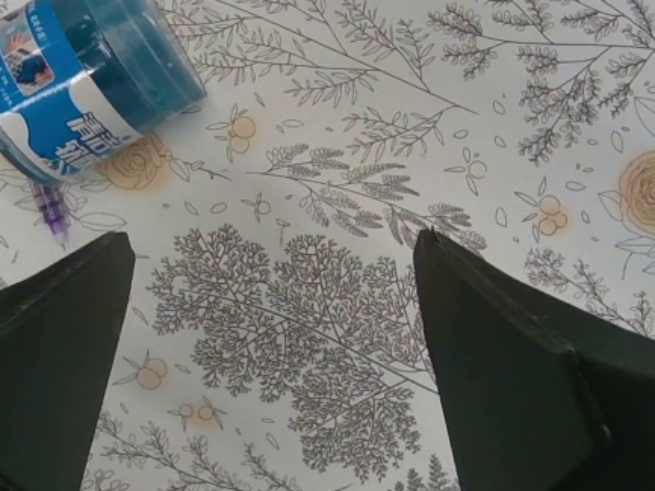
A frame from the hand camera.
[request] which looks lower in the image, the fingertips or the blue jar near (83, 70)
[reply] The fingertips
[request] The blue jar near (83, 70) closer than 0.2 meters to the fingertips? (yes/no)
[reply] Yes
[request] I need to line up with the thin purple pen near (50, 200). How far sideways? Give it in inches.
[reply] 3.8 inches to the left
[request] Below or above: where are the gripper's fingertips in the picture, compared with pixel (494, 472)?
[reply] Above
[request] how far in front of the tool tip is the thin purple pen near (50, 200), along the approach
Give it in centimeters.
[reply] 7.4 centimeters
